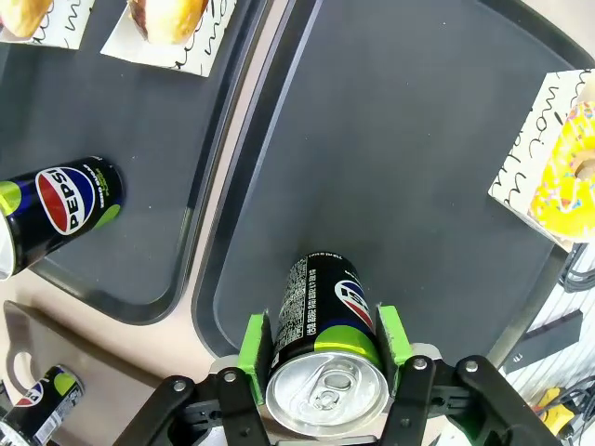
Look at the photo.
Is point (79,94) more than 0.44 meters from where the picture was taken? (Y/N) N.
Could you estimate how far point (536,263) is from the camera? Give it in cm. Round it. 22 centimeters or so.
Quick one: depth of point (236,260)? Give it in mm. About 237 millimeters from the camera.
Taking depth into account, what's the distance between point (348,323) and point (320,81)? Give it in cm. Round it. Somewhere around 15 centimeters.
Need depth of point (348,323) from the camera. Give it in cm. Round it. Maybe 13 centimeters.
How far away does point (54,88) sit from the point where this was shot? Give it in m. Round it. 0.20 meters from the camera.
